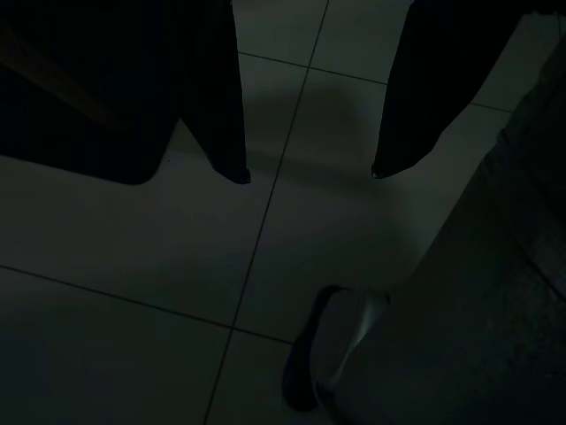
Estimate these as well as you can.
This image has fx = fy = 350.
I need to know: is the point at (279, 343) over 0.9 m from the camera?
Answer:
No.
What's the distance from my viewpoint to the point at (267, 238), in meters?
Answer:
0.591 m.
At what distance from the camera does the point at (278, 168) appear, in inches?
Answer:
24.9 in.
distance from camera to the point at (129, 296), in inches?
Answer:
21.8 in.
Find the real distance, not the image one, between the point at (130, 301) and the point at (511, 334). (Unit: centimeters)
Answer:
53.7 cm.
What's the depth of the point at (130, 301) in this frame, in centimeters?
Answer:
55.3 cm.
